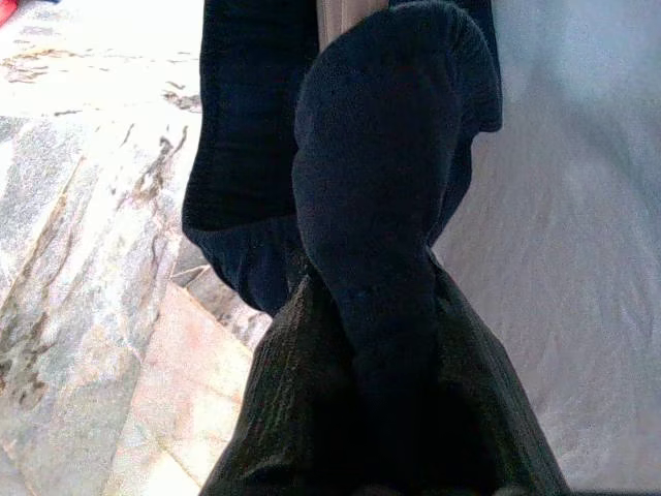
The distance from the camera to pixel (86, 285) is 84.7 cm.
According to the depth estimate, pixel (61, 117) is 108.4 cm from the camera.
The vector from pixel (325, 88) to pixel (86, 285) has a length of 93.4 cm.
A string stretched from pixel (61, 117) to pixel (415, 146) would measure 128.4 cm.
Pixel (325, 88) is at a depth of 6.4 cm.
